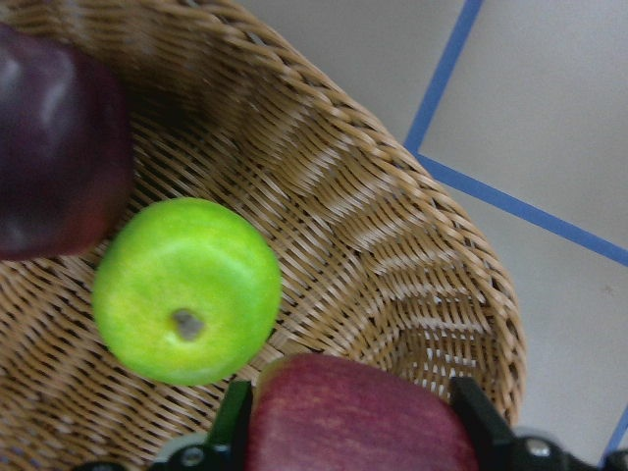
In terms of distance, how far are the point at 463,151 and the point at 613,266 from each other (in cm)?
13.6

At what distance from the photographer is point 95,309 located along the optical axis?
183 mm

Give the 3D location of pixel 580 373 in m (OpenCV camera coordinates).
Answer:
(0.182, 0.095, 0.313)

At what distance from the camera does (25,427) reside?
0.23 meters

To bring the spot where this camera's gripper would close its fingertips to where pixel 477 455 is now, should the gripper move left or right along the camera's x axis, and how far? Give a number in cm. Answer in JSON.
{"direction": "right", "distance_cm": 3.3}

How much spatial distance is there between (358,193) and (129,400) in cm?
16.4

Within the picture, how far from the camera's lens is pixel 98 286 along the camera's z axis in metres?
0.18

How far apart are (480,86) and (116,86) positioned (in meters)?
0.20

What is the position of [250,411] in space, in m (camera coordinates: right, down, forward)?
(-0.021, 0.056, 0.145)

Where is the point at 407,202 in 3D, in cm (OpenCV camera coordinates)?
(4.2, -1.5, 21.2)

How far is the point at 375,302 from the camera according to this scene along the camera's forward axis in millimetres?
267

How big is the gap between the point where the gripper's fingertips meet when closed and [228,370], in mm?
58

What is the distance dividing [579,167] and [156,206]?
0.25 metres

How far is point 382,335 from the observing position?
10.70 inches

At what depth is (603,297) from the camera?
12.06 inches

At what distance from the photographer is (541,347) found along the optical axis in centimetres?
30.4

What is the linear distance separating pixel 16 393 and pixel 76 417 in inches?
1.24

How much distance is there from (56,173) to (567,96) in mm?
279

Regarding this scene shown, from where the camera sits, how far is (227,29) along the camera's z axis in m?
0.18

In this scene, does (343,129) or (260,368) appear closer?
(343,129)

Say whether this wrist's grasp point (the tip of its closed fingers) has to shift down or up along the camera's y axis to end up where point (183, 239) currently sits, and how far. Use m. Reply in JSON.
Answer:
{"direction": "up", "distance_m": 0.056}

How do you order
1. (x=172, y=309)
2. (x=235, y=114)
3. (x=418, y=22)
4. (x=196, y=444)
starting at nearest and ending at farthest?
(x=196, y=444) < (x=172, y=309) < (x=235, y=114) < (x=418, y=22)

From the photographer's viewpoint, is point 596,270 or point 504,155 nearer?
point 504,155

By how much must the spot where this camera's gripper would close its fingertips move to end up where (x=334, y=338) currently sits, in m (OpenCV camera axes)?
(-0.001, 0.002, 0.103)

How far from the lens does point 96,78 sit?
0.570 ft

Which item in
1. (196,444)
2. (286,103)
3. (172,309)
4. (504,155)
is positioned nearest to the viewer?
(196,444)

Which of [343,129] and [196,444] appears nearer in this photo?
[196,444]
